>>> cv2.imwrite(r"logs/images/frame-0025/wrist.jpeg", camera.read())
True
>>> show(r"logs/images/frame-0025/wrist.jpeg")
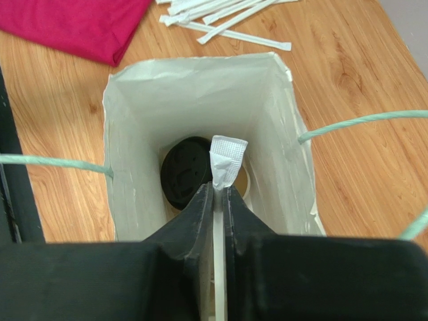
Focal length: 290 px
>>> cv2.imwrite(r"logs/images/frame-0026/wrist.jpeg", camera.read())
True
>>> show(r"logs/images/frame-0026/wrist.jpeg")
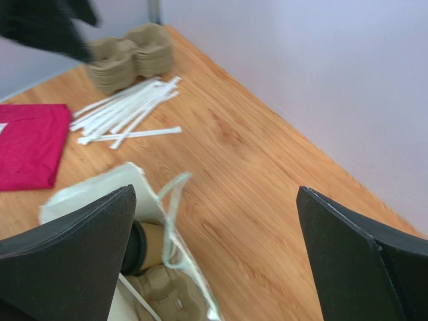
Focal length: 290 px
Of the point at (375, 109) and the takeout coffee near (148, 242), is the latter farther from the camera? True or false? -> false
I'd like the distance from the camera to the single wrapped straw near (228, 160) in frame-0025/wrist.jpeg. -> roughly 6.1 inches
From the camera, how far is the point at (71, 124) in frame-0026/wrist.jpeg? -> roughly 26.8 inches
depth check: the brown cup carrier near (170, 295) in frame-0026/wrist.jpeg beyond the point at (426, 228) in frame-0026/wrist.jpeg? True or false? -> false
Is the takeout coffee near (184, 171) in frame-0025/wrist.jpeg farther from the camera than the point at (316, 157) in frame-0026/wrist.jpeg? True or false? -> false
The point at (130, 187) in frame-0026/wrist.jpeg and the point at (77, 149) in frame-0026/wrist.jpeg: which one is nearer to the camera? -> the point at (130, 187) in frame-0026/wrist.jpeg
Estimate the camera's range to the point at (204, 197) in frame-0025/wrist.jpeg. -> roughly 4.9 inches
